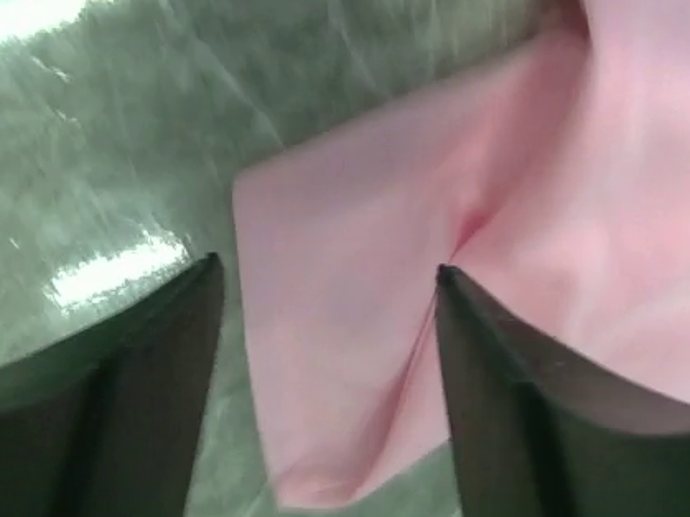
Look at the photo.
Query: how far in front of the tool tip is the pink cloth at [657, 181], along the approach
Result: Estimated 0.058m.
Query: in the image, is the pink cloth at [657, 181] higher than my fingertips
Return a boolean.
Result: True.
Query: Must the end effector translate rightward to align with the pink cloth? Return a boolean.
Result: True
